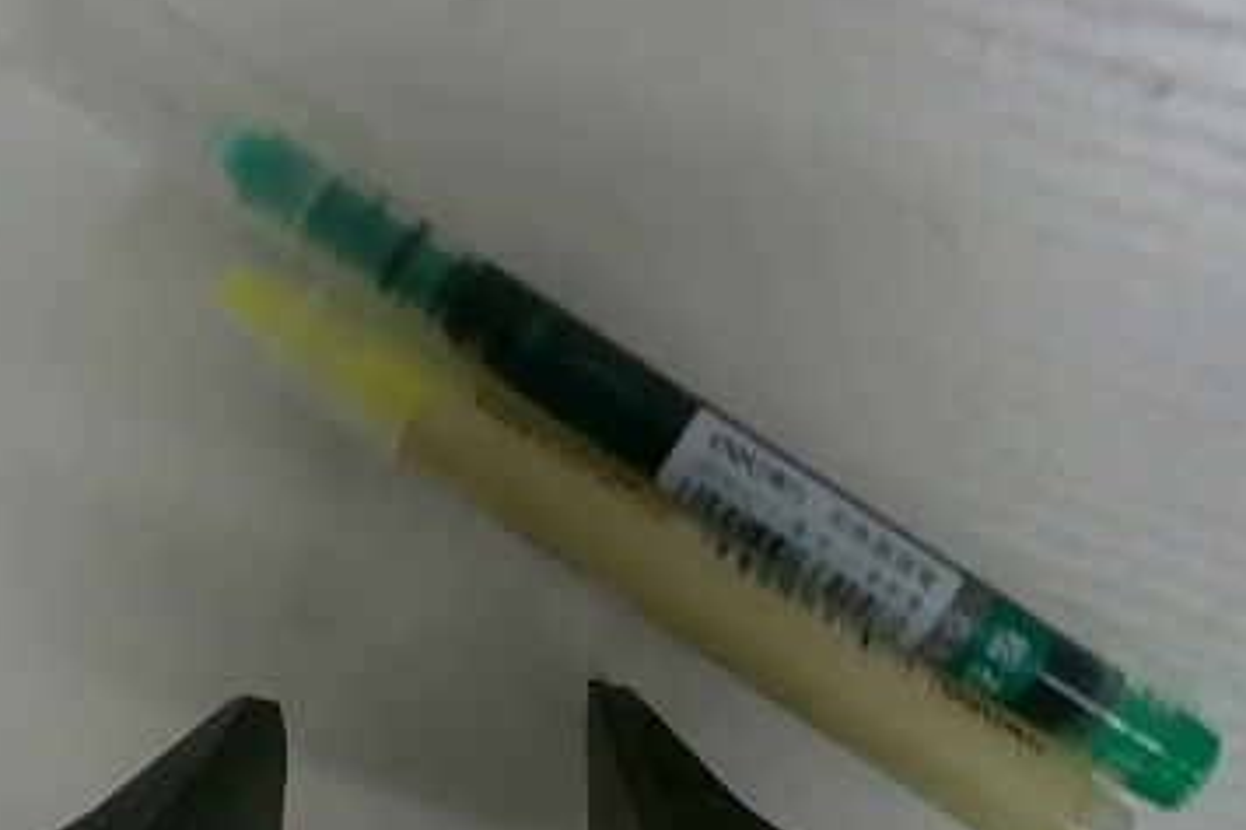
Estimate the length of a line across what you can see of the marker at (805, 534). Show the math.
Real span ≈ 11.9 cm
Edge pixels: (214, 153), (1199, 789)
Span in the image = √((1199 − 214)² + (789 − 153)²) = 1172 px
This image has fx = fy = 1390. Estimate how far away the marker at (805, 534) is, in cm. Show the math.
Depth = focal length × real span / span in the image = 1390 × 11.9 / 1172 = 14.1 cm
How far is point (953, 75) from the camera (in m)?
0.128
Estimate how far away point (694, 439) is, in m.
0.136
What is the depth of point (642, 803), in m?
0.108
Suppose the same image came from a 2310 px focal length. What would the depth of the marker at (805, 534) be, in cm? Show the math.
Depth = focal length × real span / span in the image = 2310 × 11.9 / 1172 = 23.5 cm
